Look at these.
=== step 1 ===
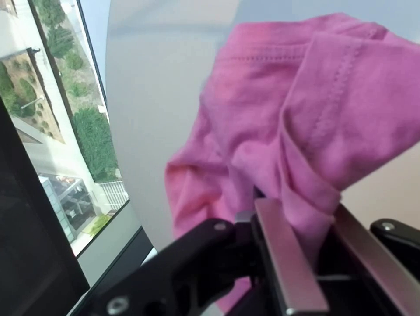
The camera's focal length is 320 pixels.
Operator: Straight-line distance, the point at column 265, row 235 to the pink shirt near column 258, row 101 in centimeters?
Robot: 6.0
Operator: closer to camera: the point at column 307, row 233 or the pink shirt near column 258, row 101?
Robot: point at column 307, row 233
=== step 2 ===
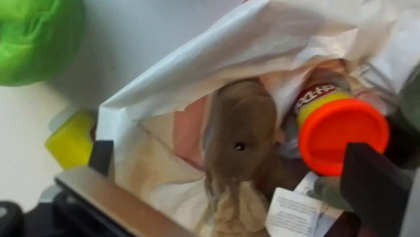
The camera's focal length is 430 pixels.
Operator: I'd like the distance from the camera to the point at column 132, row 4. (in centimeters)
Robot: 27.4
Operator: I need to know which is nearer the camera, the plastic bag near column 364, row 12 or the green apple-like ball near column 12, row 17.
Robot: green apple-like ball
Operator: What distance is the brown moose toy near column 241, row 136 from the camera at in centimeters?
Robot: 27.4
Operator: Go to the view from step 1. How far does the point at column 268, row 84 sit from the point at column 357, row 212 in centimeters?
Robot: 26.7
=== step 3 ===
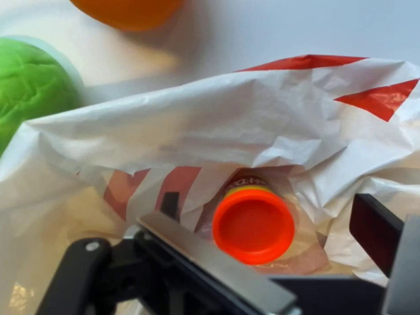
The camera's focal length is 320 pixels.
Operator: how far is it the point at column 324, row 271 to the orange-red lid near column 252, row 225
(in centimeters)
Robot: 8.8
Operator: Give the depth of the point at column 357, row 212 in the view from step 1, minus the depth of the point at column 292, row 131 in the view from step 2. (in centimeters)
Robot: 5.6
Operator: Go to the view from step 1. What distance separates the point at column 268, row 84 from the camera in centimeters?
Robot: 13.5
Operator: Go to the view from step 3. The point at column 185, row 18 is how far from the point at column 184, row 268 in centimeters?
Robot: 17.8
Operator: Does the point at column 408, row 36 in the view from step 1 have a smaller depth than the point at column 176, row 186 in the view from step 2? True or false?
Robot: True.
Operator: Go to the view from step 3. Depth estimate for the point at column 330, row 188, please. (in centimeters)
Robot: 20.9
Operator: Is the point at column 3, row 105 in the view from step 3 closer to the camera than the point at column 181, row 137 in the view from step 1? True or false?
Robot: True.
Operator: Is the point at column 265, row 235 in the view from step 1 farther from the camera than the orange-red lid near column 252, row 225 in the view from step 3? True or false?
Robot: False.
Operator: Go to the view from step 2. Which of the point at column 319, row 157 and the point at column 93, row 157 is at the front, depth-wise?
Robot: point at column 93, row 157
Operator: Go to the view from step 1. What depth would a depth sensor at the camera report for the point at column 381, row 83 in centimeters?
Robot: 9.7
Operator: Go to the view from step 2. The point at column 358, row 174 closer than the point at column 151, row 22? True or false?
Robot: True.
